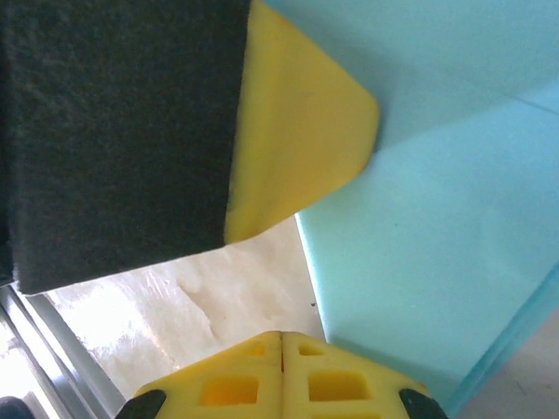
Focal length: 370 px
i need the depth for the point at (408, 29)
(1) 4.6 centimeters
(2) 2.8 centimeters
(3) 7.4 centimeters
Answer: 3
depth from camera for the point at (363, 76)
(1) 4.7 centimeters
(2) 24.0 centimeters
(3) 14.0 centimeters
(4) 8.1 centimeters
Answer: 4
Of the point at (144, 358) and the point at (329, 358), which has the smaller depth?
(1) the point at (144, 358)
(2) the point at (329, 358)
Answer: 2
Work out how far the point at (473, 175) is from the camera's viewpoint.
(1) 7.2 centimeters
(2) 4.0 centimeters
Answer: 1
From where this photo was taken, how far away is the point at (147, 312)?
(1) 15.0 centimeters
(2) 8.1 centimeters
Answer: 1
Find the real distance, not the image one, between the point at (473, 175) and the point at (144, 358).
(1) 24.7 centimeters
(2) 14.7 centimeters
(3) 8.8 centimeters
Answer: 2
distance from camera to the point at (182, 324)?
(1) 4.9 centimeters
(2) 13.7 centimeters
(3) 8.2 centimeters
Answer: 2
